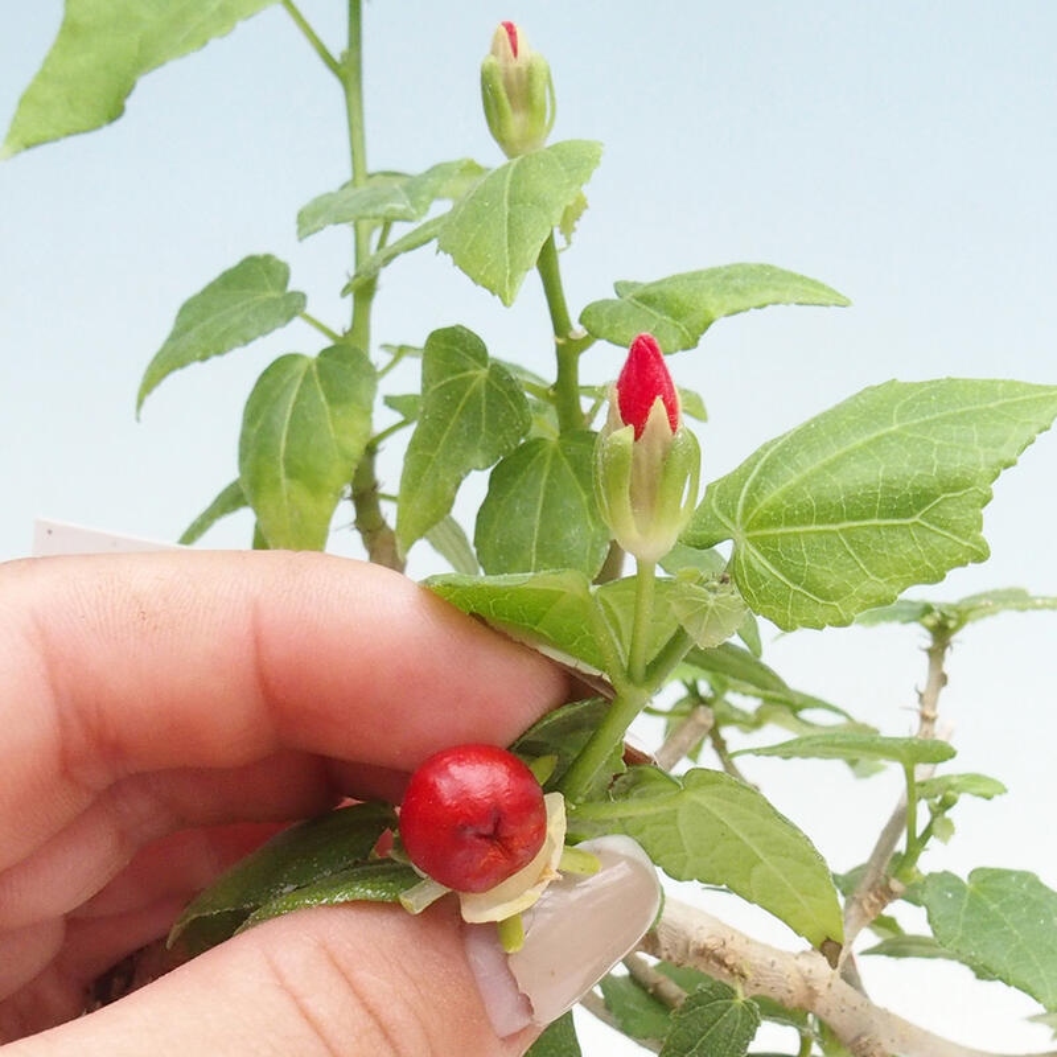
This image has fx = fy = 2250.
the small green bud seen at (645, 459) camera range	20.9 cm
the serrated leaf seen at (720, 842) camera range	24.7 cm
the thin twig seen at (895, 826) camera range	30.2 cm
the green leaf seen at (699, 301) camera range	25.2 cm
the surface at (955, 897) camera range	28.8 cm
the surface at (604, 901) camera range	23.4 cm
